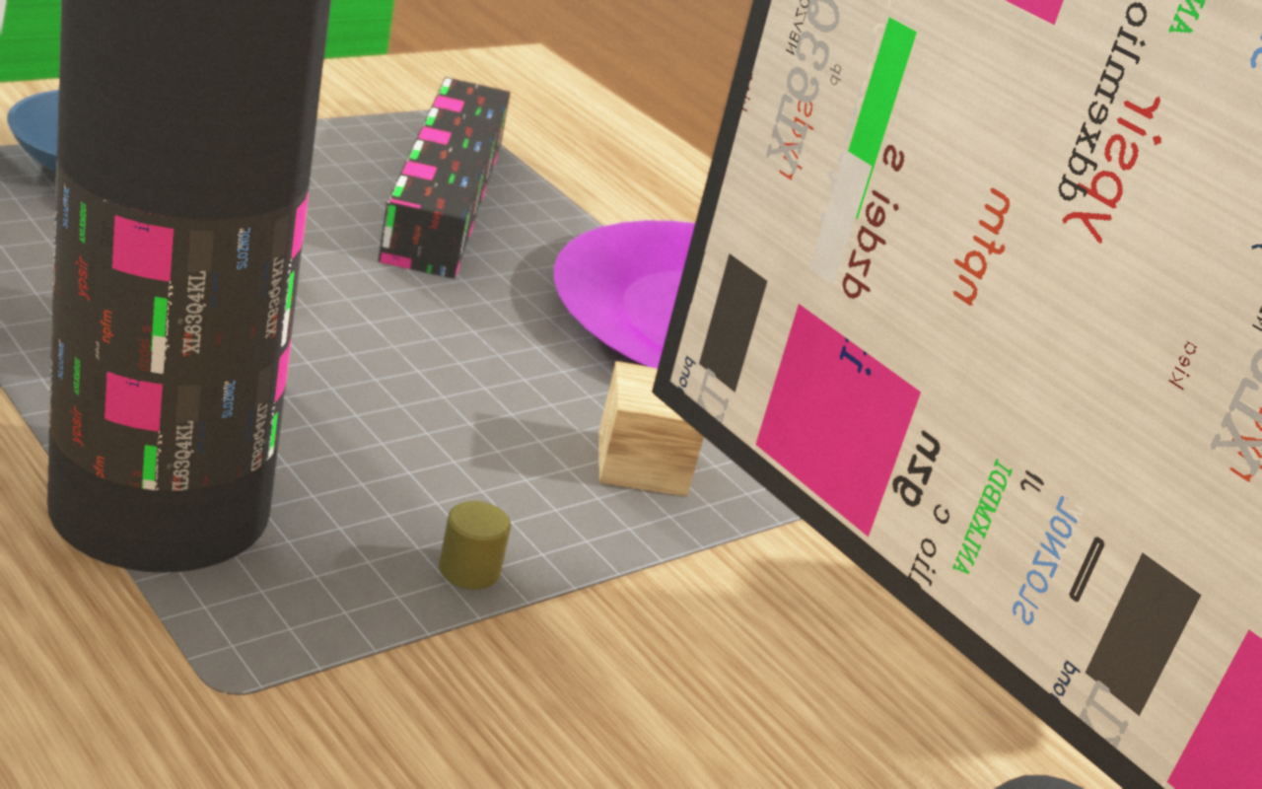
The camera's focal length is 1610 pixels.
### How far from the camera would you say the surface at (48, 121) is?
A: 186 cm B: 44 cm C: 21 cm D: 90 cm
D: 90 cm

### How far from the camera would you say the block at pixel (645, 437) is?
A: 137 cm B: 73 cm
B: 73 cm

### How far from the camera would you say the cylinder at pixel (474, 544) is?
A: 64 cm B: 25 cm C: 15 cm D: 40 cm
A: 64 cm

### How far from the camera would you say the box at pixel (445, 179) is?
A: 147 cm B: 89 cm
B: 89 cm

